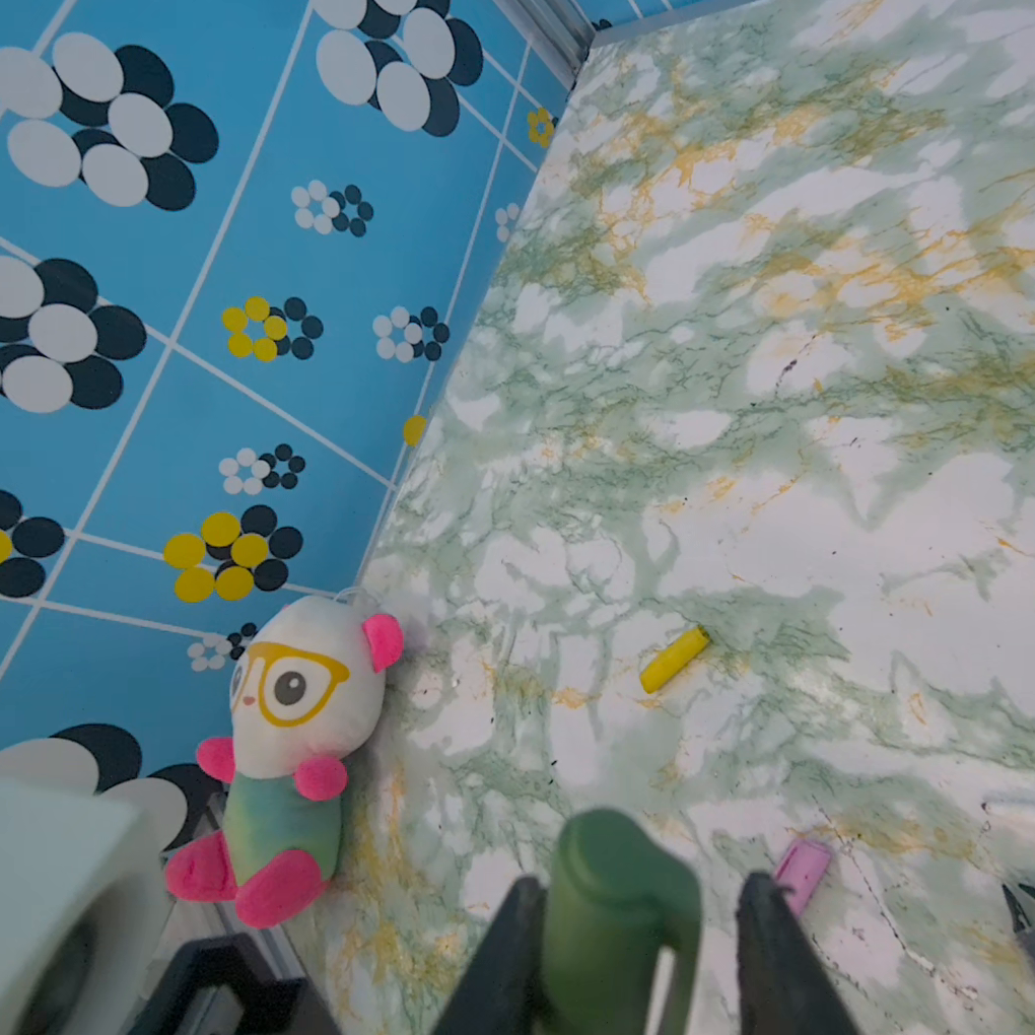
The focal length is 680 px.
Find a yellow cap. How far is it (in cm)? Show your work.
Pixel: (674, 657)
Edges: (642, 685), (707, 632)
Apparent size = sqrt((707 - 642)^2 + (685 - 632)^2) = 84 px
Actual size: about 4.2 cm
Distance = focal length * actual size / apparent size = 680 * 4.2 / 84 = 34.0 cm
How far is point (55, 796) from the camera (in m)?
0.081
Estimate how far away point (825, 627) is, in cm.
31.0
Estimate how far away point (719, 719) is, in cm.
32.7
